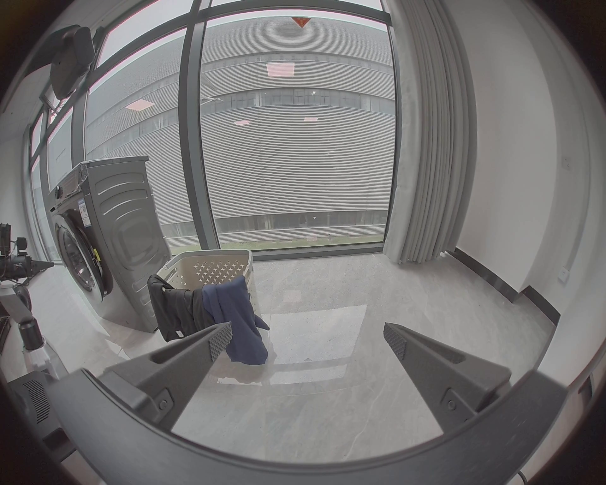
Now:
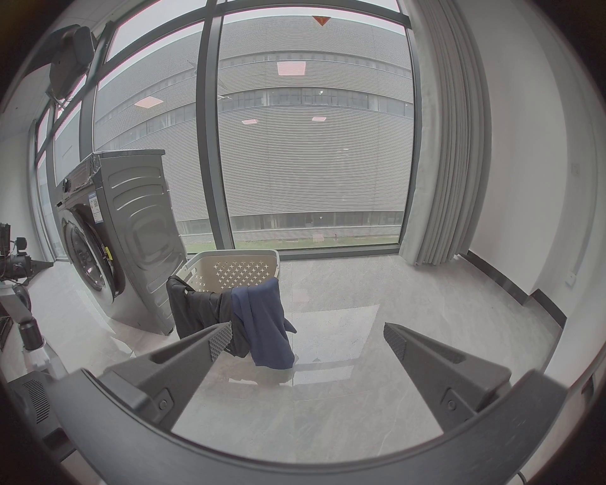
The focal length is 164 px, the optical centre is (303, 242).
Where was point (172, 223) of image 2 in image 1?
[156, 225]
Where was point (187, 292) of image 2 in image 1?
[164, 289]
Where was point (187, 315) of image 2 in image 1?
[166, 311]
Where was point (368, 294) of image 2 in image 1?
[348, 292]
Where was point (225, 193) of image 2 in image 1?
[209, 195]
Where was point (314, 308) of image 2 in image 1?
[293, 307]
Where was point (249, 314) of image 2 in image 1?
[218, 310]
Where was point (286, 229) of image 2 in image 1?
[269, 229]
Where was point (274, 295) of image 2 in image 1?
[241, 292]
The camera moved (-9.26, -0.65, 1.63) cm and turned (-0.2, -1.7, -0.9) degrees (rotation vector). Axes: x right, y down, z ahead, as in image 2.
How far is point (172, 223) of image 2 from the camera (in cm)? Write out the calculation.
In image 1: (156, 225)
Lens distortion: too large to triangulate
Depth ≈ 71.4 cm
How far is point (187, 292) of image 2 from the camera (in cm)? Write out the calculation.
In image 1: (164, 289)
Lens distortion: too large to triangulate
Depth ≈ 44.5 cm
